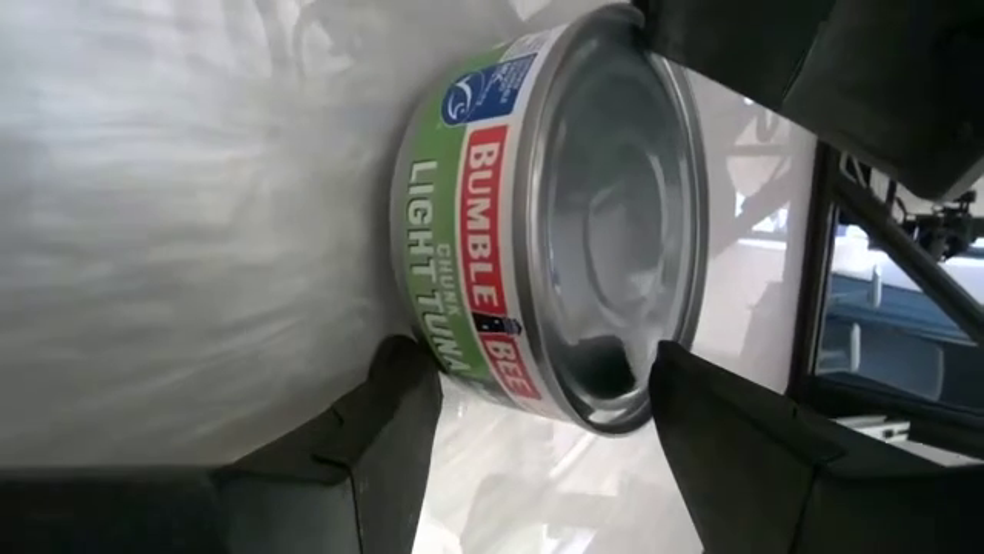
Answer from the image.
Move the end effector until it points at the green-labelled tuna can at (523, 231) — how far in each direction, sideways and vertical? Round it. It needs 1 centimeter left and 4 centimeters up.
Distance of the green-labelled tuna can at (523, 231) from the lens? Round it. Roughly 8 centimeters from the viewpoint.
